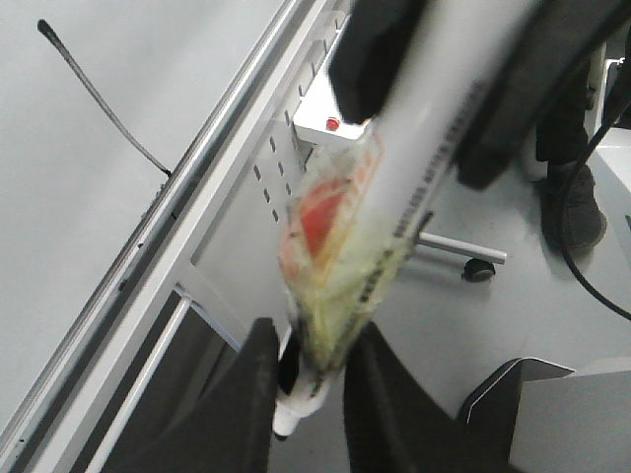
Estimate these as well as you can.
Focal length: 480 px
Query: For this image, determine the depth of the surface at (x=105, y=73).
Result: 289 mm
Query: Find the real distance, not the image one, between the surface at (x=80, y=328) and the surface at (x=567, y=413).
Result: 668 mm
Query: How much distance lies between the surface at (x=353, y=277) and the surface at (x=105, y=73), point to point?
Result: 257 mm
